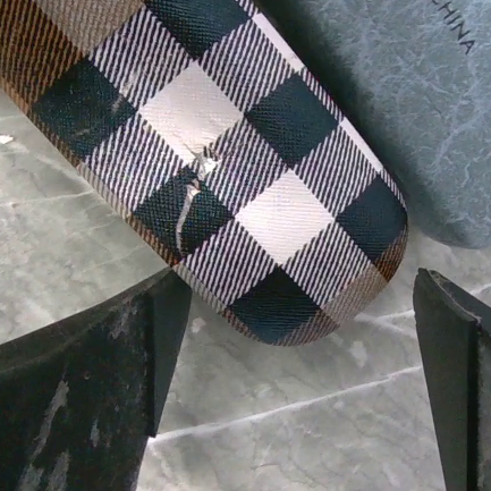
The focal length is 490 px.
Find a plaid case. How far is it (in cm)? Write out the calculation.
Pixel: (118, 34)
Endpoints: (77, 169), (254, 7)
Size in the image = √((254 − 77)² + (169 − 7)²) = 240 px
Real size ≈ 5.7 cm
Distance = focal length × real size / size in the image = 490 × 5.7 / 240 = 11.6 cm
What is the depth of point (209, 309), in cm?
15.7
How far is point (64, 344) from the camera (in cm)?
8.5
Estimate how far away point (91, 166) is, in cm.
11.6
